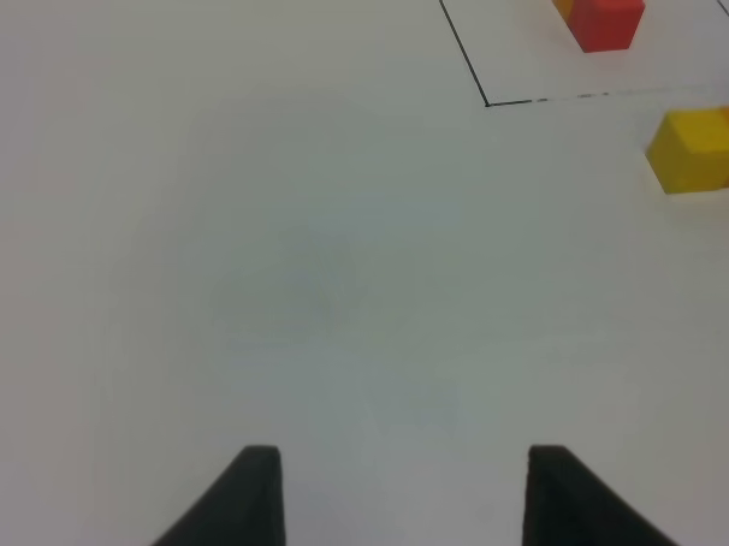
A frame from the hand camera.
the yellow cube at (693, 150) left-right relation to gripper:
right
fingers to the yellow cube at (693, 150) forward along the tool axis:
37.1 cm
